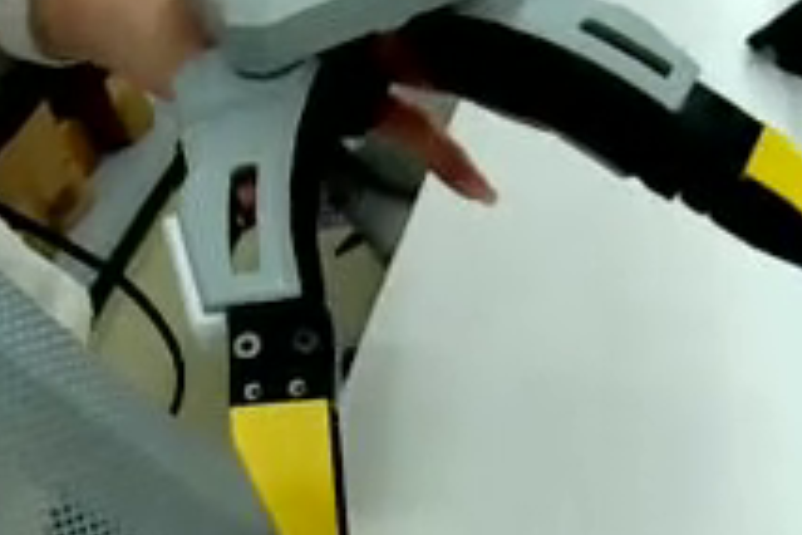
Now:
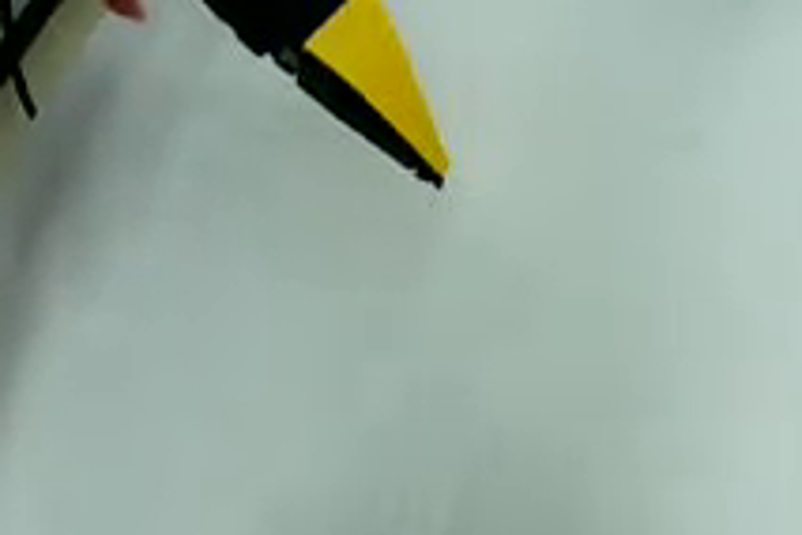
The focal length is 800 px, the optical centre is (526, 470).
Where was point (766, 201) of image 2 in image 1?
out of view
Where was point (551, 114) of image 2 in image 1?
out of view
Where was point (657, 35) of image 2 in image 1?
out of view
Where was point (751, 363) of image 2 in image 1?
out of view
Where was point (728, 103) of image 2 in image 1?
out of view
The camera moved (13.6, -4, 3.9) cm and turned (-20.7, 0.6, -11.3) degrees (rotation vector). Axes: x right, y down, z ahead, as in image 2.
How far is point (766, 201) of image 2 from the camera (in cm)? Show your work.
In image 1: out of view, so can't triangulate
Depth: about 21.4 cm
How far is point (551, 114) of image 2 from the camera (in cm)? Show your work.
In image 1: out of view, so can't triangulate
Depth: about 22.2 cm
